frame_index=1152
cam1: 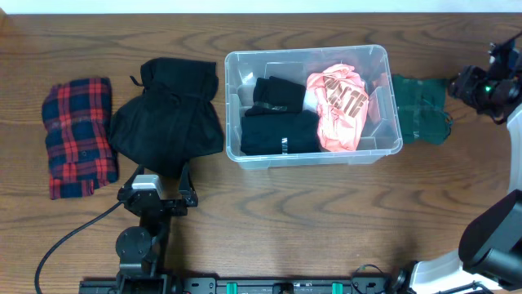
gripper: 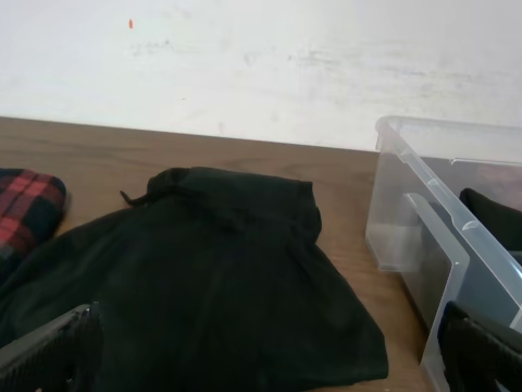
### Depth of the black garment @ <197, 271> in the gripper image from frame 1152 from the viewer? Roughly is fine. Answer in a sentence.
The photo places the black garment @ <197, 271> in the gripper image from frame 1152 at a depth of 280mm.

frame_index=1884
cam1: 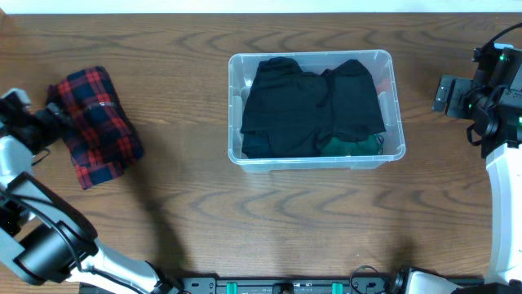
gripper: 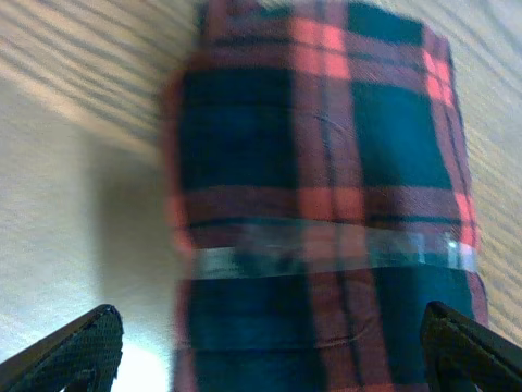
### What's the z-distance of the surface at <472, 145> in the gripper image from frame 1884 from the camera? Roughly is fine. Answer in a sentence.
From where the picture was taken, the surface at <472, 145> in the gripper image from frame 1884 is about 249mm away.

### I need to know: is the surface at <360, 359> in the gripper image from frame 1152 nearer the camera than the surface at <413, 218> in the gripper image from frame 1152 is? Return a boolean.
True

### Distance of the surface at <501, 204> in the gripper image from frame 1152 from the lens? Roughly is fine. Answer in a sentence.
The photo places the surface at <501, 204> in the gripper image from frame 1152 at a depth of 397mm.

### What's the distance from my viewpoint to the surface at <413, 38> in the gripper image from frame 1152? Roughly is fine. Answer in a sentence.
The distance from the camera to the surface at <413, 38> in the gripper image from frame 1152 comes out to 537mm.

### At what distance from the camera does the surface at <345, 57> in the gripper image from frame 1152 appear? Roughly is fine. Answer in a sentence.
Relative to the camera, the surface at <345, 57> in the gripper image from frame 1152 sits at a depth of 555mm.

